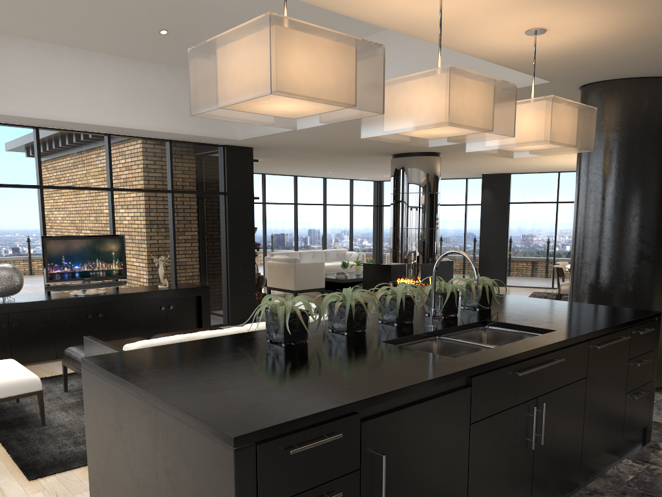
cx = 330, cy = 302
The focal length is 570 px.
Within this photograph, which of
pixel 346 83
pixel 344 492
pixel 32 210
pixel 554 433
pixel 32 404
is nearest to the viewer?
pixel 344 492

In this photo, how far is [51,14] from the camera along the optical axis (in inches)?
229

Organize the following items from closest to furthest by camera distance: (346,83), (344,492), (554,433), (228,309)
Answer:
(344,492) → (346,83) → (554,433) → (228,309)

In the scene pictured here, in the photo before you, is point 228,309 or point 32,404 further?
point 228,309

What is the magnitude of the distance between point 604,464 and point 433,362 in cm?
163

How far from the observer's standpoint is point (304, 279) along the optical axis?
11829 millimetres

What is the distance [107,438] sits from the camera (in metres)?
2.23

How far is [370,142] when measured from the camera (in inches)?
322

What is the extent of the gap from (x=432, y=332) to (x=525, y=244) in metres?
11.7

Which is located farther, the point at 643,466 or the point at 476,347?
the point at 643,466

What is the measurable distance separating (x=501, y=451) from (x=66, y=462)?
2913 mm

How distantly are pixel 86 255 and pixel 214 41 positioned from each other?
5.49 meters

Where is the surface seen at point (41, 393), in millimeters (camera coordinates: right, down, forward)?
(-2273, 711, 4485)

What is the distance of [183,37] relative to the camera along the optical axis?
6644 mm

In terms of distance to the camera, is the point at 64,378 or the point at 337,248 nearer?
the point at 64,378

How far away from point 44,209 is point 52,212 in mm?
126

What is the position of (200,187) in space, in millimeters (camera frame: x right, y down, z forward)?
(-1915, -1702, 8390)

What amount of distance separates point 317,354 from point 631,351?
200 centimetres

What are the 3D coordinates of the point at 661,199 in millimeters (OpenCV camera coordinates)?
(2658, -832, 4588)

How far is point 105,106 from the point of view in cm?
674

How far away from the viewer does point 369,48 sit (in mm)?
2133

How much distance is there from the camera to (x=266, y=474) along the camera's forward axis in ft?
5.23

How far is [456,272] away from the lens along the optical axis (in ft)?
51.9
